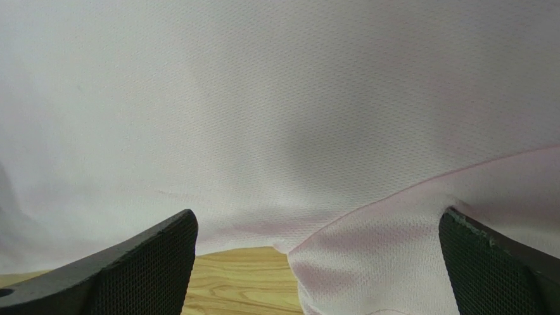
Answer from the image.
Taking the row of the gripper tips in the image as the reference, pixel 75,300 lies below it.
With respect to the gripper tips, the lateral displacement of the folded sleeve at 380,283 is 2.6 cm to the right.
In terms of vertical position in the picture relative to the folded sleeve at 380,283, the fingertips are further up.
